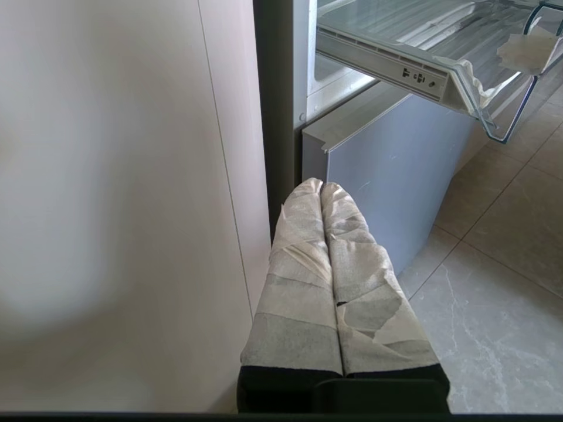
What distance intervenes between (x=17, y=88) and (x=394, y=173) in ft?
1.946

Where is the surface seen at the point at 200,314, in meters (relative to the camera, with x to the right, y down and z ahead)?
(-0.139, 0.173, 0.644)

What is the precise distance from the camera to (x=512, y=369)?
3.558 feet

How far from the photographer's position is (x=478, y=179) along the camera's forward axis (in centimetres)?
157.9

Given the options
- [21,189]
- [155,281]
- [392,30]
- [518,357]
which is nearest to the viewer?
[21,189]

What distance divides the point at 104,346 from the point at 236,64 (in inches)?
15.67

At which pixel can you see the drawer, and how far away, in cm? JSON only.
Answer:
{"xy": [438, 75], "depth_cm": 42.2}

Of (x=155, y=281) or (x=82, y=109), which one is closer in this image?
(x=82, y=109)

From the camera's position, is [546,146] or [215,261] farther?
[546,146]

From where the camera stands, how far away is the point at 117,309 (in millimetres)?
488

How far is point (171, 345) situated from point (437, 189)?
2.523 feet

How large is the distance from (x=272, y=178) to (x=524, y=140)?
1.609m

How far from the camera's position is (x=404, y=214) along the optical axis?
0.917 m

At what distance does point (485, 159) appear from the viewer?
1660 mm

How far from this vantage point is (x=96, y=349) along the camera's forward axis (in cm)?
50.1

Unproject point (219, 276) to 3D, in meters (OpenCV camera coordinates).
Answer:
(-0.103, 0.106, 0.626)

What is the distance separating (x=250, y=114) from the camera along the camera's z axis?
484mm

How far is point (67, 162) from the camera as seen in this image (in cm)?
34.0
